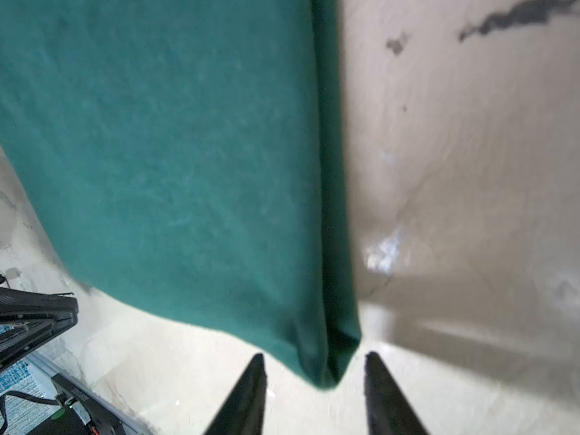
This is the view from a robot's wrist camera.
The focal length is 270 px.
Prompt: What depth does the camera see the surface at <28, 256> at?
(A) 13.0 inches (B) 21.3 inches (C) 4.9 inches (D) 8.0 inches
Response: (A)

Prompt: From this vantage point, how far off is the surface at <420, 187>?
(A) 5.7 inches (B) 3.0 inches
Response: (B)

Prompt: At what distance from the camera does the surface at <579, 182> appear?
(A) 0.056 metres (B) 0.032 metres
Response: (A)

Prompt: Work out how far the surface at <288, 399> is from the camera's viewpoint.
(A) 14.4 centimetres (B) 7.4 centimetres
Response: (A)

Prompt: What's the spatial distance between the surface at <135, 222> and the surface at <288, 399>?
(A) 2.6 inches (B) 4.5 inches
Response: (B)

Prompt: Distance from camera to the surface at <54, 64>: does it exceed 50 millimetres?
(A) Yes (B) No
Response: (A)

